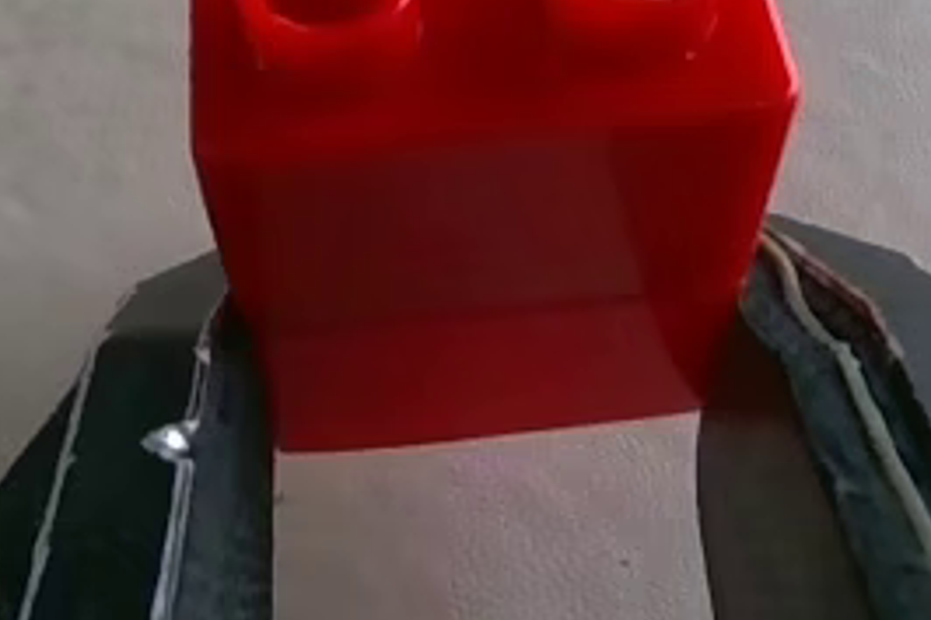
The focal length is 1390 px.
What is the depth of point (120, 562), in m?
0.063
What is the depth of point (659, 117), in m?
0.072
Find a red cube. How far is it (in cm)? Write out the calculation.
Pixel: (498, 75)
Opposite edges: (192, 98), (784, 44)
Apparent span = √((784 - 192)² + (98 - 44)²) = 594 px
True span ≈ 3.2 cm
Depth = focal length × true span / apparent span = 1390 × 3.2 / 594 = 7.5 cm
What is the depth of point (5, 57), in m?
0.139
